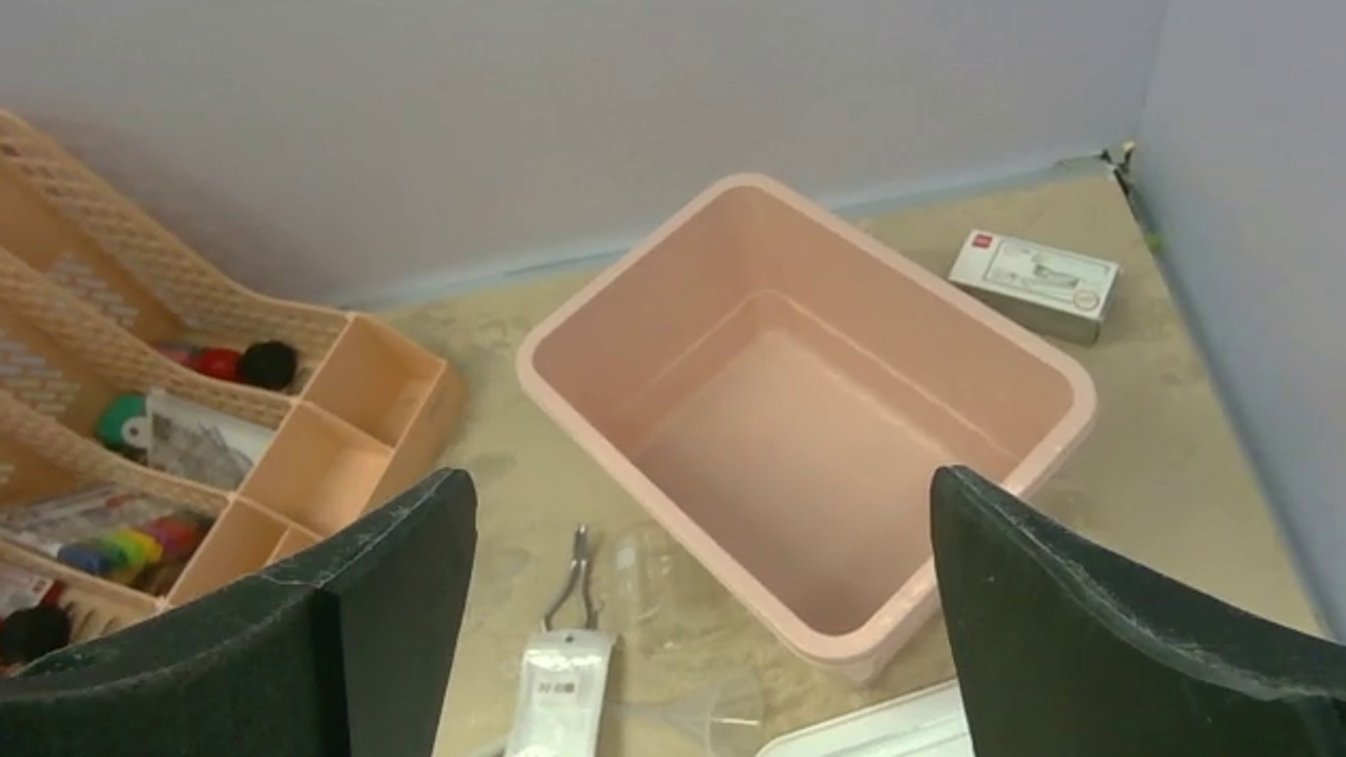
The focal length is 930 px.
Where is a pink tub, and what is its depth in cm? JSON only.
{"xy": [764, 367], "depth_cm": 70.1}
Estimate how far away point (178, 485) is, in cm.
66.1
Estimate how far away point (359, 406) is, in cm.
72.3
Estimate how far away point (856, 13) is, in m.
0.651
